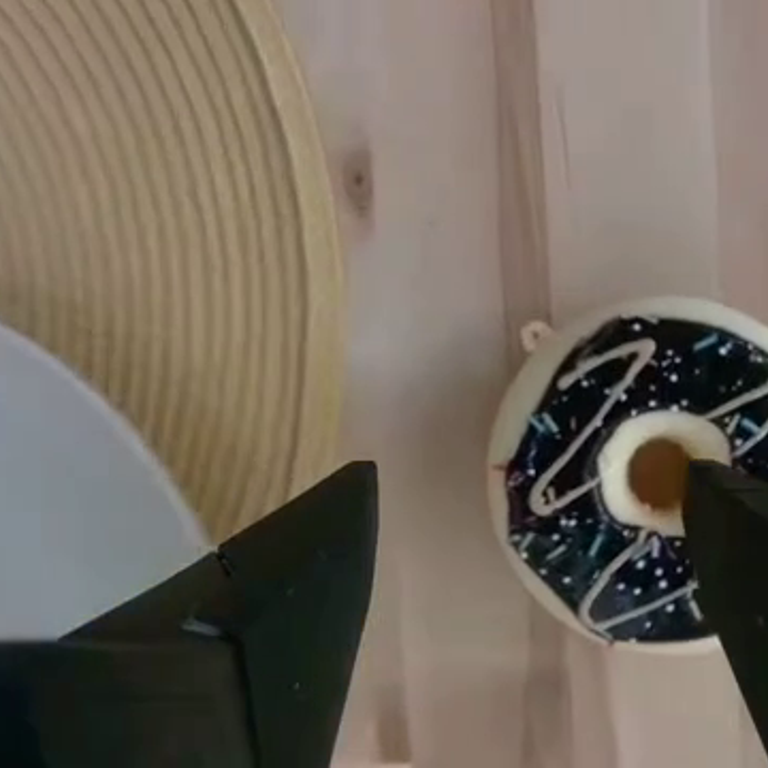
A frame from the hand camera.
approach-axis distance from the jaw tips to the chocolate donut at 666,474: 4.6 cm
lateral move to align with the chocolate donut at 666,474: 3.2 cm to the right
